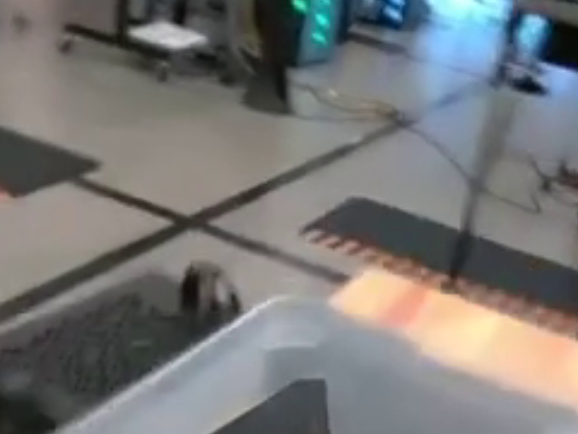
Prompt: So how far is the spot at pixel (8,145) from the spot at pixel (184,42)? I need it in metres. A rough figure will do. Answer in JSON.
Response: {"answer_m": 1.4}

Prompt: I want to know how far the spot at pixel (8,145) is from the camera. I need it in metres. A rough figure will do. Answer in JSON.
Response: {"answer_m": 2.9}

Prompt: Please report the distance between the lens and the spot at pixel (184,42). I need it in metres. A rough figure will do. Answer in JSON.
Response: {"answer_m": 4.0}

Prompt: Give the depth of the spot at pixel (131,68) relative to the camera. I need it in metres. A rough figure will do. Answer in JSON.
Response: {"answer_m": 4.0}

